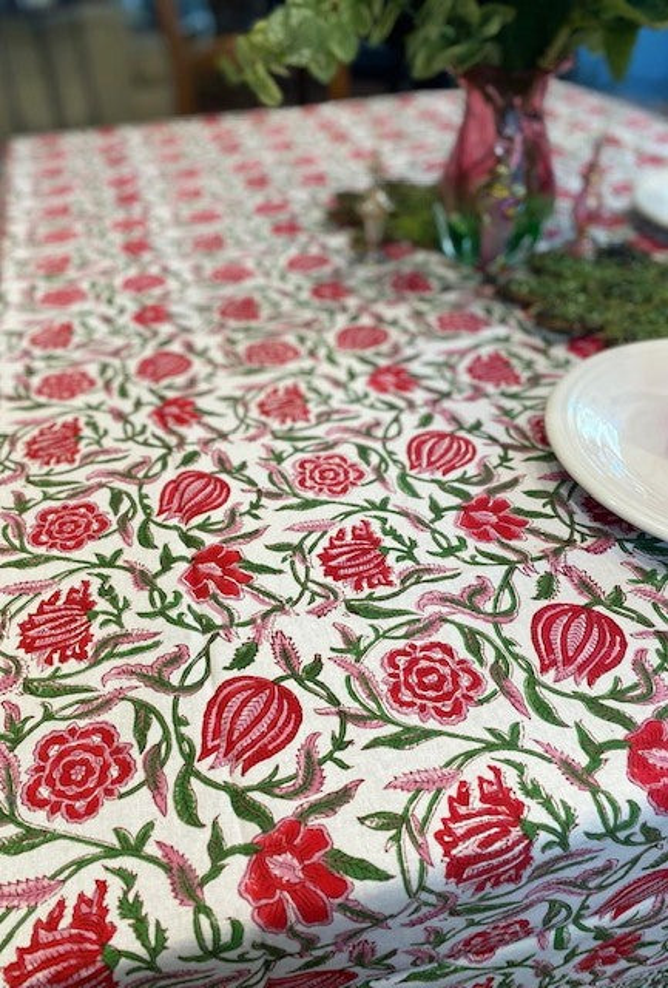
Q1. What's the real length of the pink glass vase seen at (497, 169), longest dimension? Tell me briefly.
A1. Best guess, 21.0 cm.

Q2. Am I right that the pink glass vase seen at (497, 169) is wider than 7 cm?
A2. yes

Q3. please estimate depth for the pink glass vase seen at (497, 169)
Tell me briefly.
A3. 112.7 cm, roughly.

